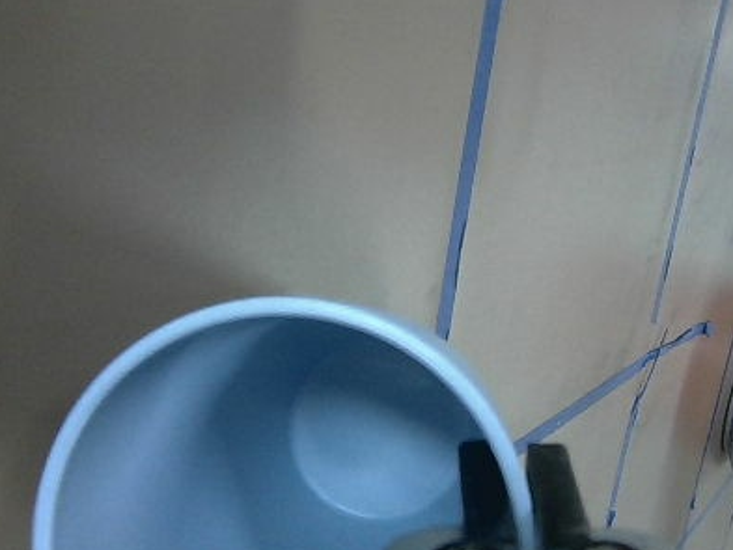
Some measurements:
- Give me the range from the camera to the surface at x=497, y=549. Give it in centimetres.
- Around 11.4cm
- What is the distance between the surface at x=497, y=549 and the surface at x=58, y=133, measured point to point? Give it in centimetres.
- Around 10.8cm
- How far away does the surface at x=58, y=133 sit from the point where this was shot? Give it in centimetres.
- Around 16.4cm
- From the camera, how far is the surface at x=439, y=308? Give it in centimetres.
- Around 29.3cm
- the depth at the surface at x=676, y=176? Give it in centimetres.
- Around 45.3cm
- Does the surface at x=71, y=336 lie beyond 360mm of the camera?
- No
